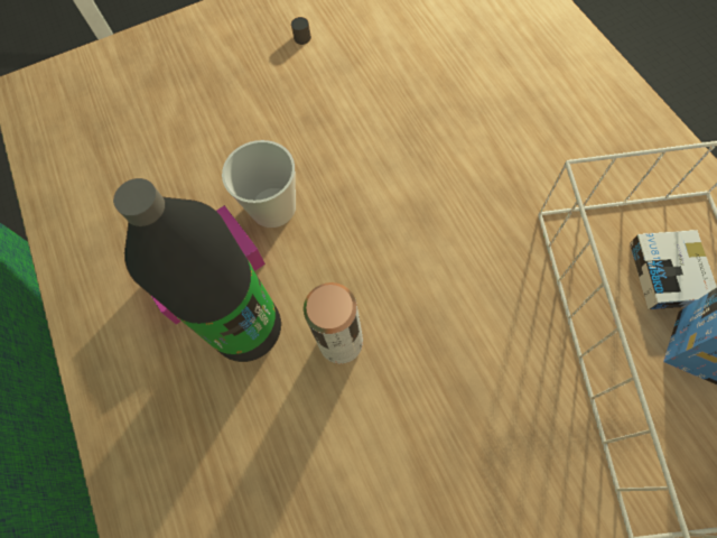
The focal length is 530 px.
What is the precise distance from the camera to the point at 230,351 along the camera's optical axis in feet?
1.940

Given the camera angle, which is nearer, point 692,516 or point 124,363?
point 692,516

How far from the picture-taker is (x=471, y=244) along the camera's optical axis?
683 millimetres

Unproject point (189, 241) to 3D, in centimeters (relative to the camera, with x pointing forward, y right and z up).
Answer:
(40.8, -12.9, 2.1)

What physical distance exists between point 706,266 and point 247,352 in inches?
21.47

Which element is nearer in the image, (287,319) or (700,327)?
(700,327)

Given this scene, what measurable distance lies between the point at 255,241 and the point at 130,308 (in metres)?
0.179

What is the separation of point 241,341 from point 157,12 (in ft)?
6.500

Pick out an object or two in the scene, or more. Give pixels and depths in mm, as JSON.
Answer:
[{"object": "bottle", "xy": [196, 270], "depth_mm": 419}, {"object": "cap", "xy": [300, 30], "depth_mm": 808}, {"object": "cup", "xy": [262, 181], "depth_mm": 712}, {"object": "box", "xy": [671, 268], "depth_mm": 628}]

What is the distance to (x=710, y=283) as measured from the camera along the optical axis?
24.33 inches

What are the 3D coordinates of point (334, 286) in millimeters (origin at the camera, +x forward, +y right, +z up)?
(526, -24, -17)

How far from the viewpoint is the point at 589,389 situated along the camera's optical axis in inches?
23.57

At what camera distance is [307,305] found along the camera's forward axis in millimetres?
520

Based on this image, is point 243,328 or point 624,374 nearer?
point 243,328

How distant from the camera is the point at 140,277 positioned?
16.60 inches

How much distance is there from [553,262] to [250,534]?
1.540 feet

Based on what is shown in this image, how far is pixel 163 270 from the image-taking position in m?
0.410

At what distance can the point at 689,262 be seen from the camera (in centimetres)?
62.9
